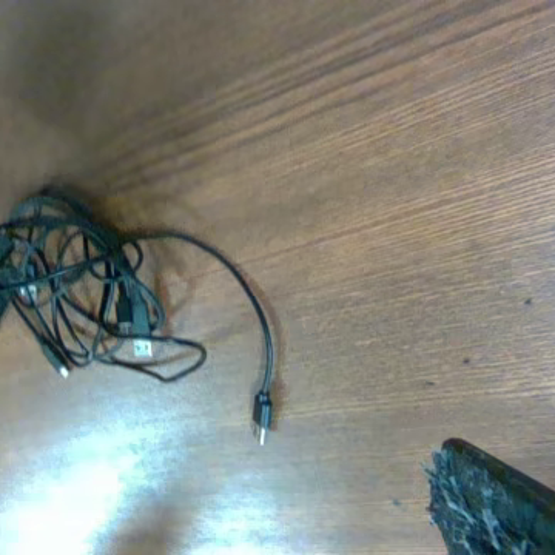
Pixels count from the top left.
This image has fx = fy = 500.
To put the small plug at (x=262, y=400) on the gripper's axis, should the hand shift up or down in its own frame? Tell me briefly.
The gripper should go down.

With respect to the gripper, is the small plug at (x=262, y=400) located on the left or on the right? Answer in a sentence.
Measured against the claw, the small plug at (x=262, y=400) lies right.

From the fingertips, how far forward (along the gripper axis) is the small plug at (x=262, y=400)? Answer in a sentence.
Along the tool axis, the small plug at (x=262, y=400) sits beyond the tool tip by 19.2 centimeters.

